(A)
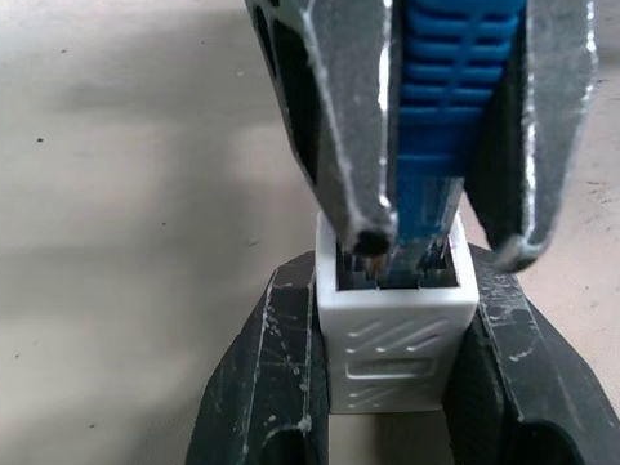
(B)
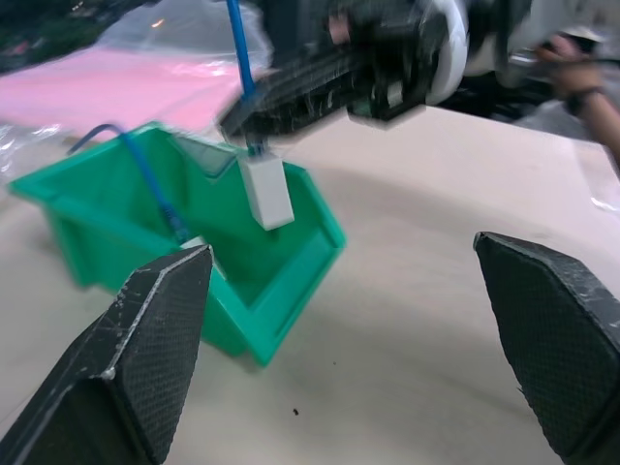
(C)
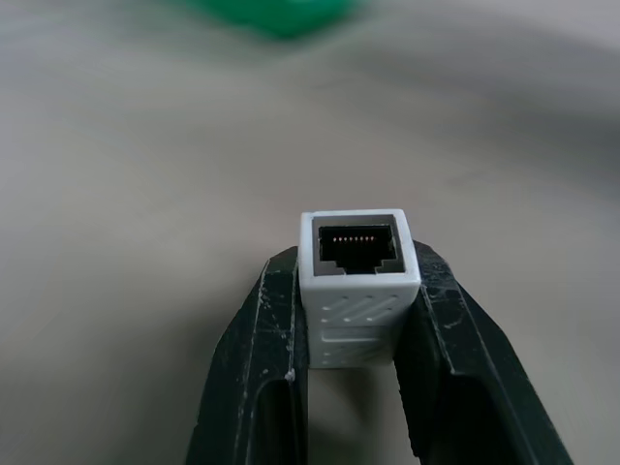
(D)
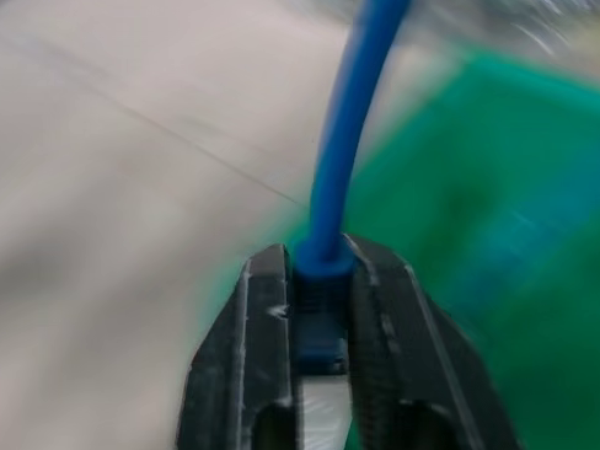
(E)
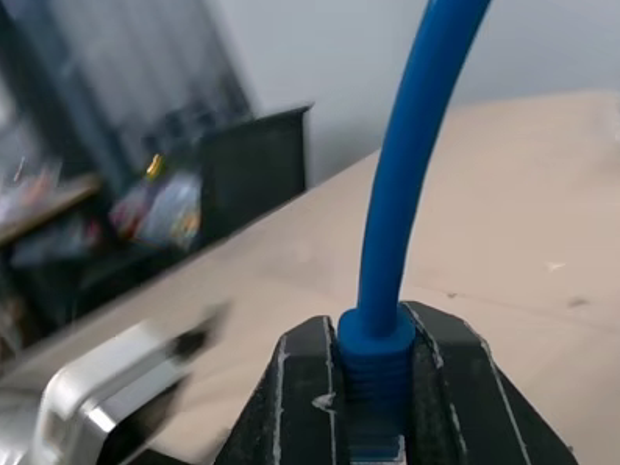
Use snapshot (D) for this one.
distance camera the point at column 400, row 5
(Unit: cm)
~6.7 centimeters
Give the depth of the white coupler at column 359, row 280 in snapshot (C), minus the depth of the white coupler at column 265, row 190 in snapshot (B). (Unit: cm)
-13.1 centimeters
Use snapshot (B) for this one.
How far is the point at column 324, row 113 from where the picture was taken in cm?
~17.6 centimeters
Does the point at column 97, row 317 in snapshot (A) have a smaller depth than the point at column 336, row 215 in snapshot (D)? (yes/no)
no
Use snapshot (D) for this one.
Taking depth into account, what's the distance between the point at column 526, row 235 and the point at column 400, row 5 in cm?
~16.0 centimeters
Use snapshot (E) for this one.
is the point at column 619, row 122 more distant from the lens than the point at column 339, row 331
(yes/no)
yes
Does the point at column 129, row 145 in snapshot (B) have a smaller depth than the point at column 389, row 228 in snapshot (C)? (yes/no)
no
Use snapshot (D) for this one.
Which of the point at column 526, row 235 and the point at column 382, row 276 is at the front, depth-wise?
the point at column 382, row 276
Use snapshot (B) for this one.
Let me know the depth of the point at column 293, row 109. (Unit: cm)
~16.4 centimeters
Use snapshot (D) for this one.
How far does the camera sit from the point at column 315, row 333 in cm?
~8.4 centimeters
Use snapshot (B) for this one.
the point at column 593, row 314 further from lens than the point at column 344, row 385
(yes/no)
no
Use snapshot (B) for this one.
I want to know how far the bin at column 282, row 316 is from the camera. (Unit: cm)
~21.3 centimeters
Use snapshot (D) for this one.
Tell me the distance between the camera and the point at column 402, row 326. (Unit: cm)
~6.8 centimeters
